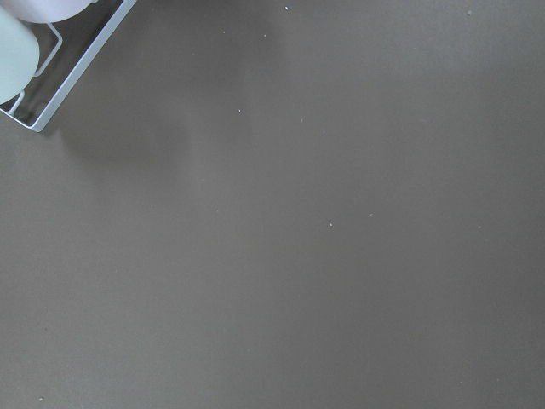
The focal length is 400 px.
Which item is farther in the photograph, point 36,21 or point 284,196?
point 284,196

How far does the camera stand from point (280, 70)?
0.381 m

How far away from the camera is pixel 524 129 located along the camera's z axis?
1.270 feet

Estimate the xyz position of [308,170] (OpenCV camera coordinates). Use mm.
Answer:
(34, -34, 376)

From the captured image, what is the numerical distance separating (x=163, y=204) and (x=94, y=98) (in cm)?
12.0

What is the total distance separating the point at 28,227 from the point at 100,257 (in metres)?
0.072

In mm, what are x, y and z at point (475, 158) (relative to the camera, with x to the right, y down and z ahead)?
(196, -47, 383)

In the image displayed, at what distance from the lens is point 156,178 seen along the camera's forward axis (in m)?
0.370

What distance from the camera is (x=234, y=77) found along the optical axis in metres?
0.379

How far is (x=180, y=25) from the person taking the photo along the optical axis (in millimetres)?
380

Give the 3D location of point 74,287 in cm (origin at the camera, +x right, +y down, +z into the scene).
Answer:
(-18.1, 7.4, 36.1)

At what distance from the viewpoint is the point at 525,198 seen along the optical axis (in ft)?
1.256

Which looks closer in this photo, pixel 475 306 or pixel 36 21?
pixel 36 21

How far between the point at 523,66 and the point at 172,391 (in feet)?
1.505

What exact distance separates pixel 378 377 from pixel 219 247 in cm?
19.0

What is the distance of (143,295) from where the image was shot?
0.363 metres

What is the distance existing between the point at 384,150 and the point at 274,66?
0.435ft

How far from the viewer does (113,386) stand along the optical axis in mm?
357

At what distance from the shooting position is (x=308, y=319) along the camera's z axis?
14.47 inches

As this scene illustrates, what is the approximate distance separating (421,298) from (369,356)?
73 millimetres
